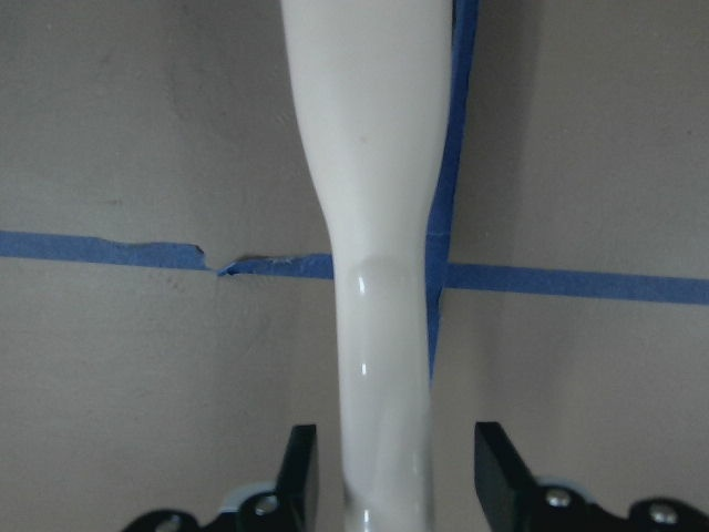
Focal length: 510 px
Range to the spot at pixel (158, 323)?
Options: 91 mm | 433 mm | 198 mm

198 mm

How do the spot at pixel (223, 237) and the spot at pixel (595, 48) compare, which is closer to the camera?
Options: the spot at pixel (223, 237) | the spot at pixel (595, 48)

the spot at pixel (595, 48)

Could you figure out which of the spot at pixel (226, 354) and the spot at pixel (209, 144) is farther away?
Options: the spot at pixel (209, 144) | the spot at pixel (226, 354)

the spot at pixel (226, 354)

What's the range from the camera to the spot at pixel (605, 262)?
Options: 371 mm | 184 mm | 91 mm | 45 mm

184 mm

